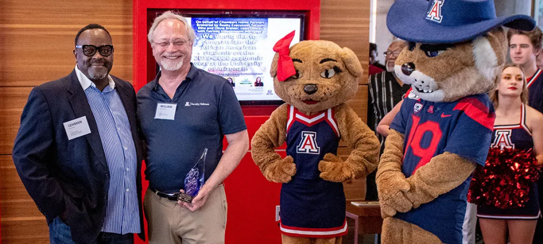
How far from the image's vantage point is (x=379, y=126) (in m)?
3.95

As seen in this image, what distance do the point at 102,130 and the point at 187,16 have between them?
1642mm

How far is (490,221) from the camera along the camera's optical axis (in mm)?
3828

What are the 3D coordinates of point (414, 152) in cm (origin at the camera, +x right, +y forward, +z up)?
(70, 264, -15)

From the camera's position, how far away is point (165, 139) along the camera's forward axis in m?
2.83

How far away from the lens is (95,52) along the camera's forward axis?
2.68 metres

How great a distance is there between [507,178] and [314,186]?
1439mm

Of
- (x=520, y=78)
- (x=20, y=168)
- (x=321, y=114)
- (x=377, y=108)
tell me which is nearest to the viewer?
(x=20, y=168)

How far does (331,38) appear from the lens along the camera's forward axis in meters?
4.56

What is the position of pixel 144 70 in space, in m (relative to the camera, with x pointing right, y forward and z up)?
(-0.93, 3.96, 0.38)

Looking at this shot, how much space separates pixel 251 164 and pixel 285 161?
113 cm

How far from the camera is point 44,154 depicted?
2516 millimetres

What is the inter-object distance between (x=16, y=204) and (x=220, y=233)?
6.91 feet

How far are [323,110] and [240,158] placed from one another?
572 millimetres

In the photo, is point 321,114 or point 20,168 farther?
point 321,114

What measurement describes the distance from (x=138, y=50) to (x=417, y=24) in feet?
7.02

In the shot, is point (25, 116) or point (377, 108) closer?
point (25, 116)

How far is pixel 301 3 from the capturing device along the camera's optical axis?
13.6 ft

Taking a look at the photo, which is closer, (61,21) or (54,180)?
(54,180)

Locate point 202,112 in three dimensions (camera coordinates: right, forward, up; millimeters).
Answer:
(-364, 2865, 48)

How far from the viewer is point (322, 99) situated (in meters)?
3.07

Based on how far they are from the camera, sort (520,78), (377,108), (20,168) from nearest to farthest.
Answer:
1. (20,168)
2. (520,78)
3. (377,108)

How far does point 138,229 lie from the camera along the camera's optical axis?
8.97 feet
